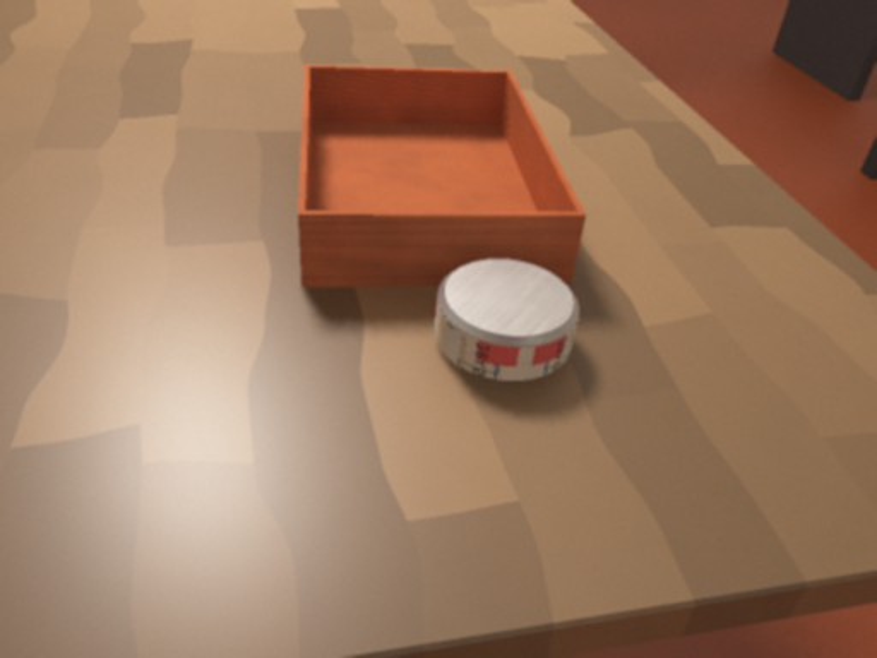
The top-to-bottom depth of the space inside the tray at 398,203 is 5 centimetres.
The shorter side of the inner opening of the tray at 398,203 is 18 centimetres.
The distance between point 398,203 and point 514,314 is 19 centimetres.
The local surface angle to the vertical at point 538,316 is 90 degrees.
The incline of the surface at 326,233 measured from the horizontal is 90 degrees.
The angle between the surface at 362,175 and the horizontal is 0 degrees.
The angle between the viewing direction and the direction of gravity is 52 degrees.
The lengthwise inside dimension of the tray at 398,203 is 25 centimetres.
